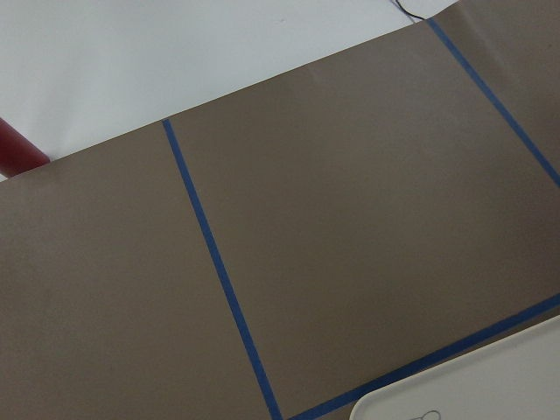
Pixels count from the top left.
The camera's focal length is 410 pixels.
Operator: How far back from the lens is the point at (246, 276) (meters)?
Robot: 0.455 meters
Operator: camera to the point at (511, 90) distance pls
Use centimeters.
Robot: 52.2 centimeters
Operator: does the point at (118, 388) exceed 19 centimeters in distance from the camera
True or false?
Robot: true
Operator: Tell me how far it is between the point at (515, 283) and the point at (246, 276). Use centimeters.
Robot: 28.9 centimeters
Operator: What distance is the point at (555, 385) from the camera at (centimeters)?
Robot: 39.0 centimeters
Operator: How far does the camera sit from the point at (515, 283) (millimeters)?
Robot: 431 millimeters
